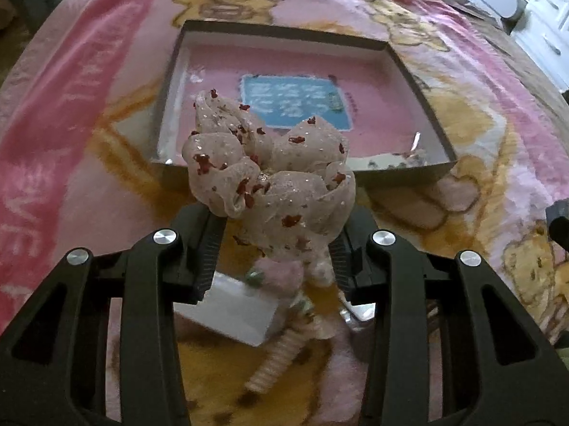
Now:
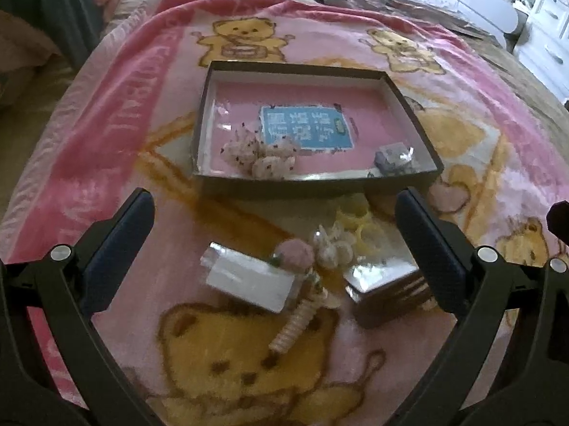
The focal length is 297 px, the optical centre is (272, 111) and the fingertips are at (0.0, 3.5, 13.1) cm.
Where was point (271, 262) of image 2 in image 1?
[249, 282]
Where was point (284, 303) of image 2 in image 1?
[265, 335]
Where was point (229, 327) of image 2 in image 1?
[196, 359]
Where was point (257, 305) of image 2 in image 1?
[230, 337]
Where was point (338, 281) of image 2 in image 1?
[332, 303]
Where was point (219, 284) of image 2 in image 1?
[182, 309]
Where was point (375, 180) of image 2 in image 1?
[378, 173]
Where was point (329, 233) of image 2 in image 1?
[321, 242]
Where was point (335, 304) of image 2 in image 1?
[328, 334]
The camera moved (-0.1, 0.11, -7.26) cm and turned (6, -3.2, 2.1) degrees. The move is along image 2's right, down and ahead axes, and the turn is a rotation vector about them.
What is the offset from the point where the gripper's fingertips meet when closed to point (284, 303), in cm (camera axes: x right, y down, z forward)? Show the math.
Match in image 1: (265, 335)
Lens distortion: too large to triangulate
Depth ~ 21.0 cm
Right of the camera ~ 1.0 cm
Down from the camera ~ 16.1 cm
Offset = (right, down, depth) - fingertips = (1.0, 16.1, 21.0) - (0.0, 3.5, 13.1) = (1.0, 12.6, 7.9) cm
Would closing now pinch that exact spot? no
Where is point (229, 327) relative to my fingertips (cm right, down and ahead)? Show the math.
Match in image 1: (196, 359)
Lens distortion: too large to triangulate
Depth ~ 19.8 cm
Right of the camera ~ -3.6 cm
Down from the camera ~ 18.1 cm
Offset = (right, down, depth) - fingertips = (-3.6, 18.1, 19.8) - (0.0, 3.5, 13.1) = (-3.6, 14.6, 6.7) cm
Would closing now pinch that exact spot? no
